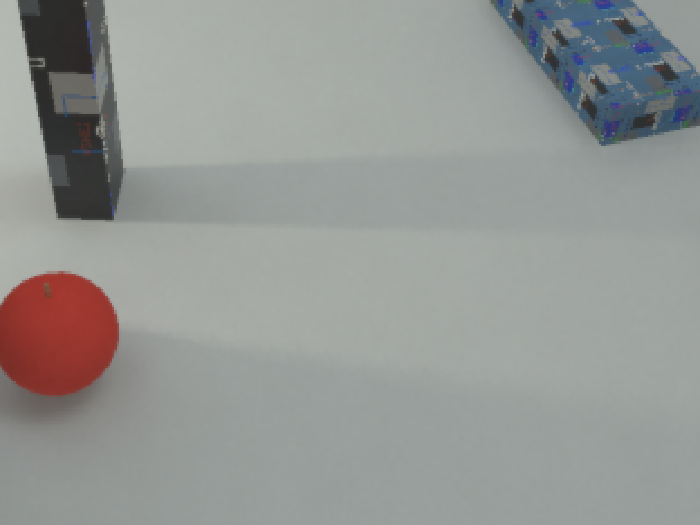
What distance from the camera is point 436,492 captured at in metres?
0.602

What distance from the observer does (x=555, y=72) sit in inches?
33.18

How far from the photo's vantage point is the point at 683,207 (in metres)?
0.766

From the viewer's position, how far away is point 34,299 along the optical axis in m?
0.590

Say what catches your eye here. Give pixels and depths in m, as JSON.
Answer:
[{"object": "box", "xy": [70, 63], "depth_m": 0.622}]

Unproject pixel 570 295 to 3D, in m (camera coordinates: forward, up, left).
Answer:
(0.704, -0.021, -0.143)

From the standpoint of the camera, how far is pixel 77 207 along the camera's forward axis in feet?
2.335

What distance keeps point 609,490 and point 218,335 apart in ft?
0.801

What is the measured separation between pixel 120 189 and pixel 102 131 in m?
0.083

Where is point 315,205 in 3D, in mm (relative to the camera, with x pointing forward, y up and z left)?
(744, 40, 24)

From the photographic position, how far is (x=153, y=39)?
859 mm

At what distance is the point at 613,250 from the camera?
73.4 cm

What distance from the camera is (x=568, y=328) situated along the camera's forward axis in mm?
686
